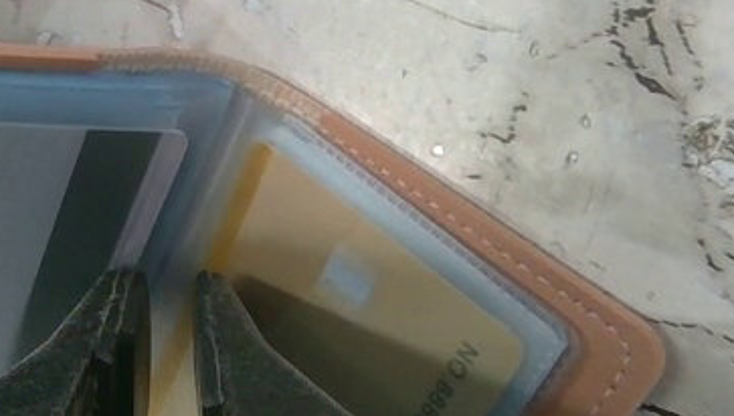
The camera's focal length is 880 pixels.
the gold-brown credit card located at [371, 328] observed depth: 5.3 inches
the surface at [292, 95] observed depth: 5.5 inches
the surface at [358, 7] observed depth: 5.2 inches
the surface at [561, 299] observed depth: 4.8 inches
